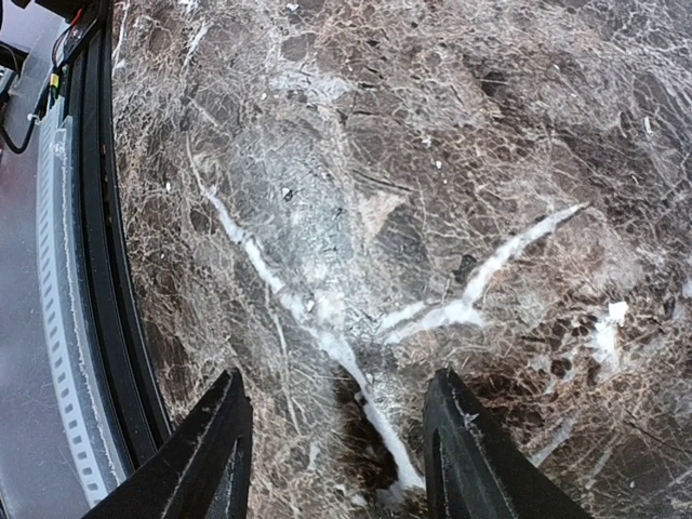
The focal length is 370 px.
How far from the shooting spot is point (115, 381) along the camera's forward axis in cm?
17.0

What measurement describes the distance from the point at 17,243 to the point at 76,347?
0.587ft

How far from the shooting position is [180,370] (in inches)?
5.79

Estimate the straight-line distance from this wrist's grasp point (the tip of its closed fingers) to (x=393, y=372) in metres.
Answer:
0.032

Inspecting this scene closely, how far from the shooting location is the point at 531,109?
97mm

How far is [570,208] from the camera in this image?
0.295 feet

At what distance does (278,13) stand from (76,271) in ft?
0.632

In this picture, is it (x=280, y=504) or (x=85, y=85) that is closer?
(x=280, y=504)

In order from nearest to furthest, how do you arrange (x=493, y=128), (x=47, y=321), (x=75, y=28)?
(x=493, y=128) < (x=47, y=321) < (x=75, y=28)

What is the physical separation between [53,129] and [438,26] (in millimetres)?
327

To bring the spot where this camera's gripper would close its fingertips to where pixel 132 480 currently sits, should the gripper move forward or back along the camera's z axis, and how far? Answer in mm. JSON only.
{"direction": "back", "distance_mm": 38}

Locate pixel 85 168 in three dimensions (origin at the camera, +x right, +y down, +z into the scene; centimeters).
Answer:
(-17.4, -6.5, 21.3)

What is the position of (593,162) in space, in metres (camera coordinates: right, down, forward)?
(0.075, -0.029, 0.087)

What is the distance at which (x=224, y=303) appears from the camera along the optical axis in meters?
0.139

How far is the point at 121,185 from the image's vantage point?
0.186 metres

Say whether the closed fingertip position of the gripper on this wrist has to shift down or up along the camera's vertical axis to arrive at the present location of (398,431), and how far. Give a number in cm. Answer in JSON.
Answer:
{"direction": "down", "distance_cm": 2.2}

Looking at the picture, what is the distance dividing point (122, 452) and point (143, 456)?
0.069 ft

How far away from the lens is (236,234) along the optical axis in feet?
0.462

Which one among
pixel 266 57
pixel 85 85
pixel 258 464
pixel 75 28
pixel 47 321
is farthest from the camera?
pixel 75 28

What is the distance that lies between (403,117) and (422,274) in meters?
0.052

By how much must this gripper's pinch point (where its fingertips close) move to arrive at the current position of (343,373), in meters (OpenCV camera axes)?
(0.001, 0.006, 0.034)

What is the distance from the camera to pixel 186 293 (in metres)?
0.149

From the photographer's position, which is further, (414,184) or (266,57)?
(266,57)

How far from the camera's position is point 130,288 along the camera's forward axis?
0.170 m

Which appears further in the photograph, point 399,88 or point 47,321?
point 47,321

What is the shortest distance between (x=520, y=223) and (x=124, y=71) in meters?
0.263

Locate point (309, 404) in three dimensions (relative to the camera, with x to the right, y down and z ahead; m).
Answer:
(-0.009, 0.049, 0.118)
